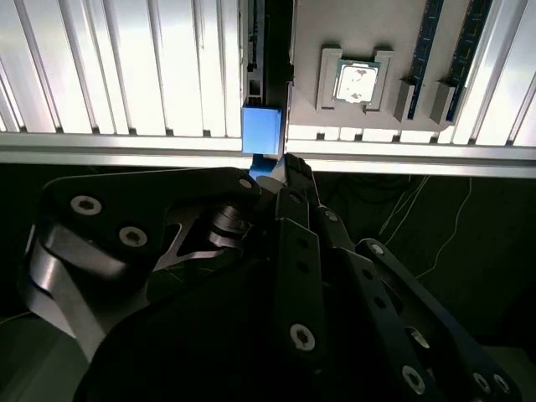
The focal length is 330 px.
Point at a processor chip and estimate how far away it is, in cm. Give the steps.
Location: (356, 75)
Opposite edges: (352, 102), (359, 61)
Span in the image = √((359 - 352)² + (102 - 61)²) = 42 px
Physical span ≈ 3.6 cm
Depth = focal length · physical span / span in the image = 330 · 3.6 / 42 = 28.3 cm
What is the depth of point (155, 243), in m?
0.075
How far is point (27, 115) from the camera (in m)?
0.343
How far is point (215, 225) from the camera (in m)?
0.111
